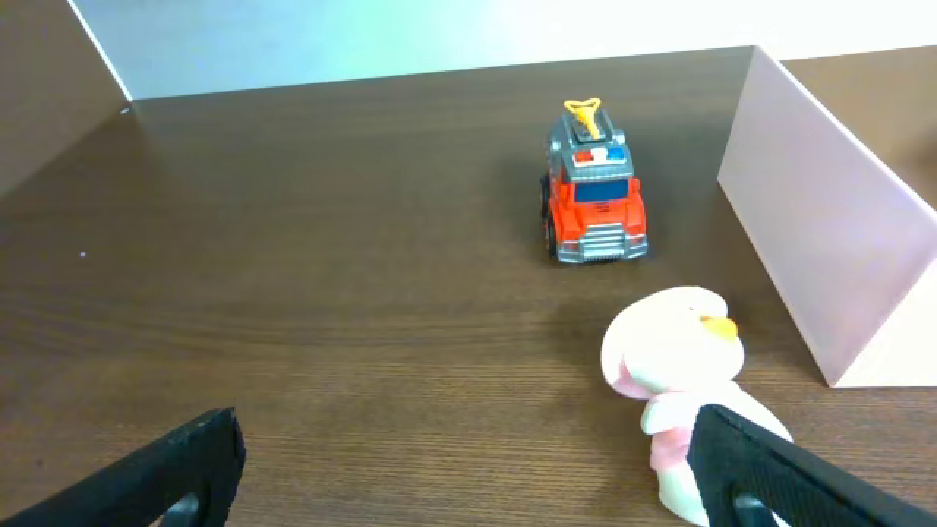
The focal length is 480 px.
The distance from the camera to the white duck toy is 21 cm.
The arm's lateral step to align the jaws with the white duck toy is 9 cm to the right.
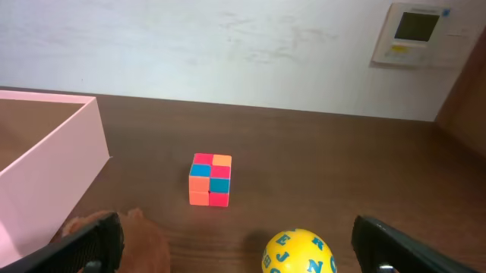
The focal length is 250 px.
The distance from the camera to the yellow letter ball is 21 cm.
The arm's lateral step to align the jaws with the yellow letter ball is 5 cm to the right.
